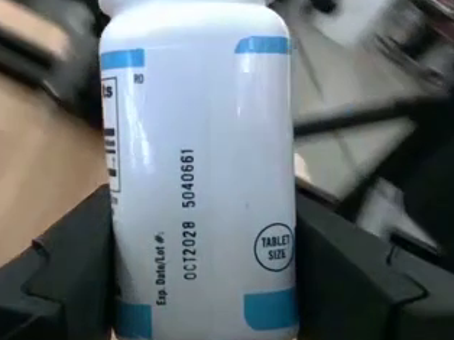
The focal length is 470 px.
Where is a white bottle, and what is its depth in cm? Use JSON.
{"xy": [195, 42], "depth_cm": 8.2}
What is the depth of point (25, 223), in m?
0.405
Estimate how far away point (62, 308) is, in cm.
5.9
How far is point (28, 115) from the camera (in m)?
0.519
